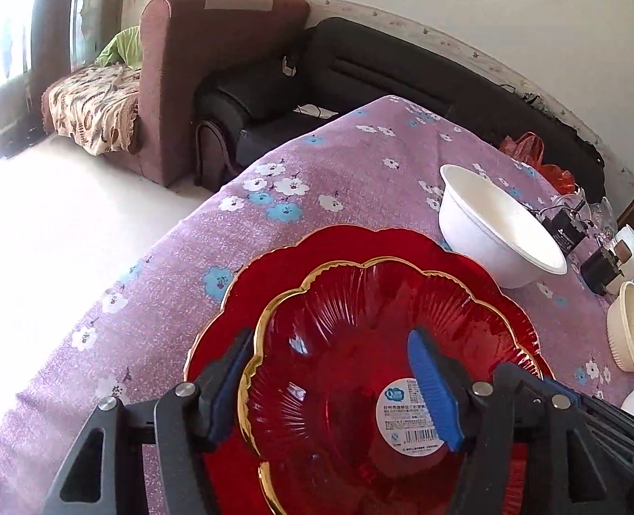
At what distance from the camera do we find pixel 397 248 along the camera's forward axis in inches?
6.58

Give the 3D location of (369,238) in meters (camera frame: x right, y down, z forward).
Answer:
(0.030, -0.011, 0.165)

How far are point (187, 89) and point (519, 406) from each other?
1287 mm

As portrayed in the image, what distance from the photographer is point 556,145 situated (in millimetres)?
958

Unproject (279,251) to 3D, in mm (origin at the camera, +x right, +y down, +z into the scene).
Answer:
(-18, -3, 141)

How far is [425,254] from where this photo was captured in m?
0.169

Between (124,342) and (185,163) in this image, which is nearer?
(124,342)

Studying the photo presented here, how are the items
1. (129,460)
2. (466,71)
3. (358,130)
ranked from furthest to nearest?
1. (466,71)
2. (358,130)
3. (129,460)

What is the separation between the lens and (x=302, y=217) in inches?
8.18

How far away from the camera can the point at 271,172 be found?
24.2cm

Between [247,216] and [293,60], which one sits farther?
[293,60]

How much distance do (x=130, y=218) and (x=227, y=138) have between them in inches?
23.00

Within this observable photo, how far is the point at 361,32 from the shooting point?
3.638 feet

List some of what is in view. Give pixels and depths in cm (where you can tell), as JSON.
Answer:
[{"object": "gold-rimmed red plate", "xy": [349, 362], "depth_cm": 12.6}, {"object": "sofa", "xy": [223, 64], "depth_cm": 99.5}, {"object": "larger red plate", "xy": [349, 245], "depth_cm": 15.7}, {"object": "cream bowl", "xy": [633, 334]}]

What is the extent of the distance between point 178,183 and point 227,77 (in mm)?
581

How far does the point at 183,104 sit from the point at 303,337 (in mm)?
1228

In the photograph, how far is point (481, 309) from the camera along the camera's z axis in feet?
0.486

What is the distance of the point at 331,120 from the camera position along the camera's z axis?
1201mm
